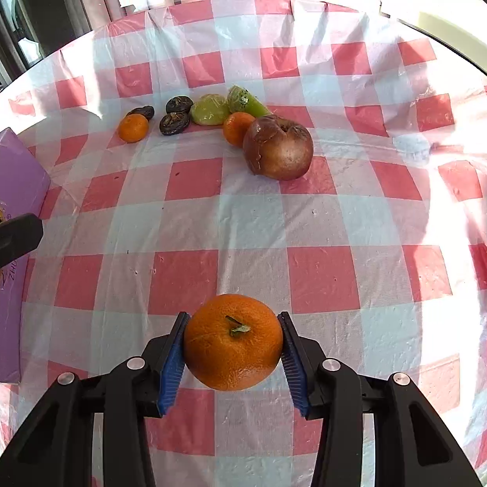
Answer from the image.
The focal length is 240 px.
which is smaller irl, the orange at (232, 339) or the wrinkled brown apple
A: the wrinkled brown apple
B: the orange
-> B
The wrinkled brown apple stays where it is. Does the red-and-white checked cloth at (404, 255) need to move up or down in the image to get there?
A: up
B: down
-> A
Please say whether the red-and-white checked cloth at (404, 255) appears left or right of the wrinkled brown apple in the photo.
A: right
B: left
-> A
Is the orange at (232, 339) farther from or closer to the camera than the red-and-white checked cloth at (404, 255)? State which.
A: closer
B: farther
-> A
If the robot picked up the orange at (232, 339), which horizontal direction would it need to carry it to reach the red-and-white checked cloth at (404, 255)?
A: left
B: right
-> B
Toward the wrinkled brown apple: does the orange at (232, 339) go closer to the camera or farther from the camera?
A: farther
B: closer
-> A
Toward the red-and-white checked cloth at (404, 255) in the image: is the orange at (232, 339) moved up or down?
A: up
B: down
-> A
